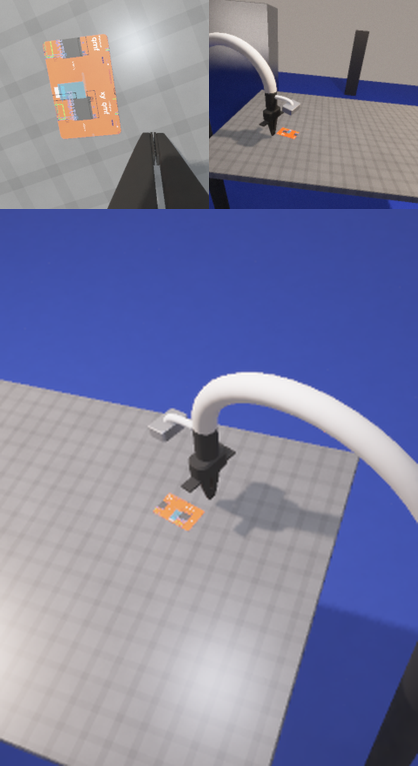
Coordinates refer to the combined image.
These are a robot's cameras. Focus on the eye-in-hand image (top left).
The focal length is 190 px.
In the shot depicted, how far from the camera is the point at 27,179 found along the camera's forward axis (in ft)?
0.68

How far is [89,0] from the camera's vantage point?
13.5 cm

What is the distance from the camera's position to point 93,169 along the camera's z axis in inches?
7.46

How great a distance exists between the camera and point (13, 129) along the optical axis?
0.19 m

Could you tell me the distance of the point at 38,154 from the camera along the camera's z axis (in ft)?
0.64

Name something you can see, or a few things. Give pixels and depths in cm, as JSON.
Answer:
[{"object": "card", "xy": [82, 86], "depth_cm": 16.2}]

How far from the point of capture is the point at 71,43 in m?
0.15

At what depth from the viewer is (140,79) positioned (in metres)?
0.15
